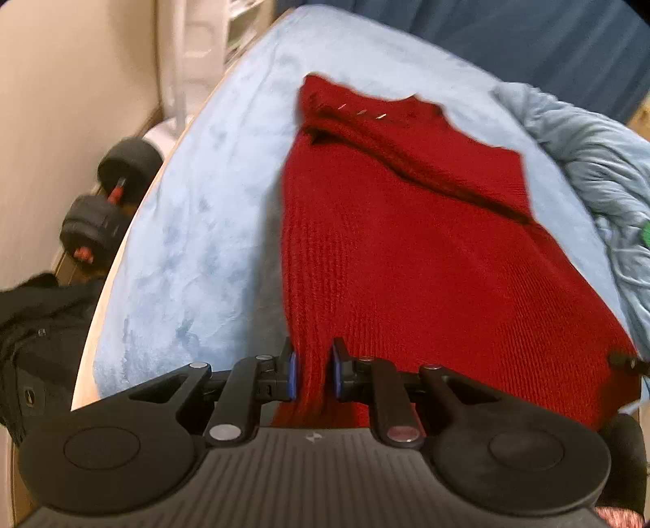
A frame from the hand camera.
Prompt: Which lies at the greater depth: the point at [325, 146] or the point at [541, 166]?
Response: the point at [541, 166]

Prompt: Which one is farther, camera-wise: the point at [515, 299] or the point at [497, 220]?
Response: the point at [497, 220]

Prompt: Given the point at [399, 173] and the point at [432, 251], return the one closer to the camera.
Response: the point at [432, 251]

Prompt: Depth estimate for the point at [67, 377], please. Answer in millimeters. Roughly is fine.
Response: 295 mm

Prompt: Determine the distance from the point at [399, 173] to the point at [67, 377]. Answer in millimeters. Roughly is fine.
Response: 535 mm

Prompt: What's the as-the-crow-flies distance from the point at [541, 166] to the point at [325, 146]? Answer in millimeters. Roughly is fine.
Response: 706 mm

Prompt: How far from the point at [432, 251] is the point at [515, 299]? Answer in millimeters. Roughly is fine.
Response: 124 mm

